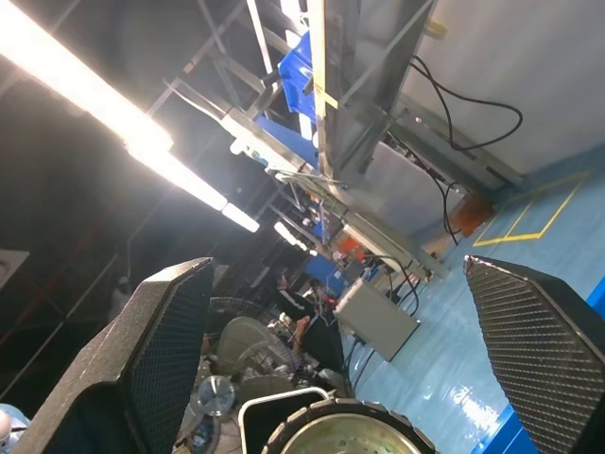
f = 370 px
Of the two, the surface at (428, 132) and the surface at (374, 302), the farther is the surface at (428, 132).
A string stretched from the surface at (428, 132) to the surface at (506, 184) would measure 26 centimeters.
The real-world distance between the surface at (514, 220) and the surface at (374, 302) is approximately 39 centimeters.
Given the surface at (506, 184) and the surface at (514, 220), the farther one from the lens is the surface at (506, 184).
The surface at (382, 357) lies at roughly 102 centimeters from the camera.
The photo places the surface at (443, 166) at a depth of 112 centimeters.
